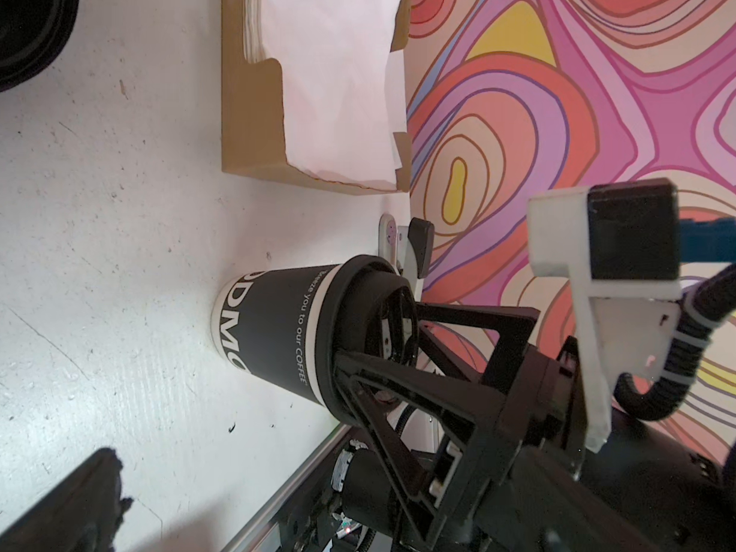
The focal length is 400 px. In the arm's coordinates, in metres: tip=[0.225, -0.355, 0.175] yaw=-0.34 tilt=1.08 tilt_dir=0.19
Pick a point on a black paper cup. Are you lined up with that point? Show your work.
Black paper cup: at (280, 326)
Going straight down, the gripper lands at: (13, 365)
Offset right in the picture ≈ 0.106 m
Offset up in the picture ≈ 0.005 m
Picture right, in the arm's axes = (cos(yaw), sin(yaw)) = (cos(-0.34), sin(-0.34)) = (0.943, -0.333)
Picture up, in the arm's axes = (-sin(yaw), cos(yaw)) = (0.333, 0.943)
Move = offset right × picture right + offset up × picture up = 0.106 × (0.943, -0.333) + 0.005 × (0.333, 0.943) = (0.102, -0.031) m
Goal = tip + move = (0.225, -0.355) + (0.102, -0.031) = (0.327, -0.386) m
Distance to move = √(0.102² + (-0.031)²) = 0.107 m
Lined up (within 0.02 m)? 0.107 ≥ 0.02, so no
